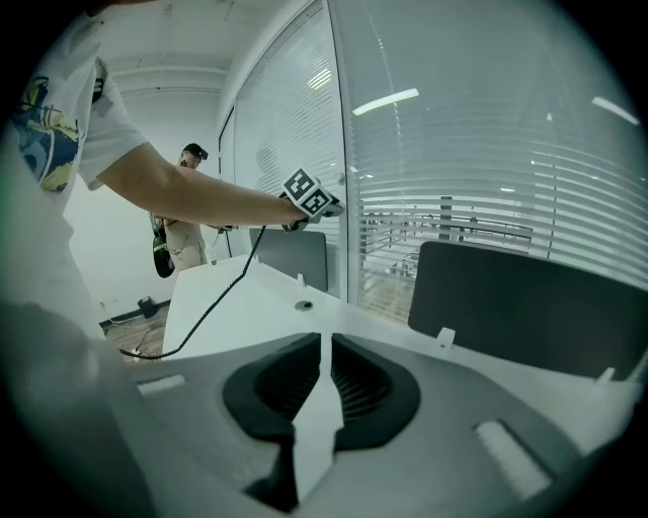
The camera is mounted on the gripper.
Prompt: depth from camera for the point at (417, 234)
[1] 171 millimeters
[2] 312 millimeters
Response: 2

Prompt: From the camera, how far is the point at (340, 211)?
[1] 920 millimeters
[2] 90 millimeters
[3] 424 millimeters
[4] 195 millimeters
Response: 3

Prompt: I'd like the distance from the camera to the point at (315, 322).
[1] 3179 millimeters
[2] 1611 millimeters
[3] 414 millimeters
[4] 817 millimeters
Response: 3

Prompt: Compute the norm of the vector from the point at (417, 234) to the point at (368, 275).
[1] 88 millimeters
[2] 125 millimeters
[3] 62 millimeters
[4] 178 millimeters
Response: 4

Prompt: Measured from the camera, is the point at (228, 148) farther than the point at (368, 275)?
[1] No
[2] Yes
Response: 2

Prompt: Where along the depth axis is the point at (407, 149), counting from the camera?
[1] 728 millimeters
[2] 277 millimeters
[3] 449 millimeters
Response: 2

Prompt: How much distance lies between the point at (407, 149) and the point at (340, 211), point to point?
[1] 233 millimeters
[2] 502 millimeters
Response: 1

